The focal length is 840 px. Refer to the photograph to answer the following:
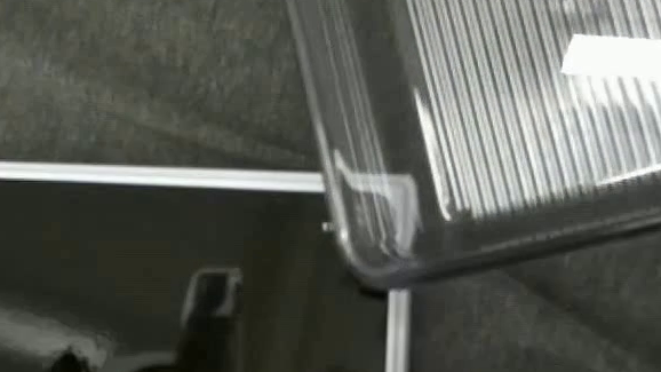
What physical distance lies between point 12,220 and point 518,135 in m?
0.144

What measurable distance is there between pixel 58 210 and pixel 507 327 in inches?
5.05

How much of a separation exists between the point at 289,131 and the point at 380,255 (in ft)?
0.148

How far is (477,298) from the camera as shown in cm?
22.3

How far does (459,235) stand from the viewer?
22.2 cm

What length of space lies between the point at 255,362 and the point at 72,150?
86 mm

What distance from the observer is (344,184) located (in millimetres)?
215

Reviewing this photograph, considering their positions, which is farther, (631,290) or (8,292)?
(8,292)

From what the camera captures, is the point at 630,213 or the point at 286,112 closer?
the point at 630,213

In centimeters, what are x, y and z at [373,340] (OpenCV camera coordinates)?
(1.1, 4.0, 21.7)

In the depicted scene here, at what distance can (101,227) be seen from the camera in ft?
0.767

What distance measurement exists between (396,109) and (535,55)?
0.038 m

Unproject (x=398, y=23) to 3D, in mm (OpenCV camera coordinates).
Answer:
(18, -43, 225)

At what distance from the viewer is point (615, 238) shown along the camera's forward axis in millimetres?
214

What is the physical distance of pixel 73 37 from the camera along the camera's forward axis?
0.251 metres

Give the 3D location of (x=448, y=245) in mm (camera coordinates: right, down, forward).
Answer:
(31, 16, 223)

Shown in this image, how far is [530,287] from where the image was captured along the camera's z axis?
0.220 meters

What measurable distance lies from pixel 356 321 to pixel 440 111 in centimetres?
5.9

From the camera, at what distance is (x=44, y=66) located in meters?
0.253

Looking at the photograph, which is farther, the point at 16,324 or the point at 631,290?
the point at 16,324

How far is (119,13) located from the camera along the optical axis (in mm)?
247
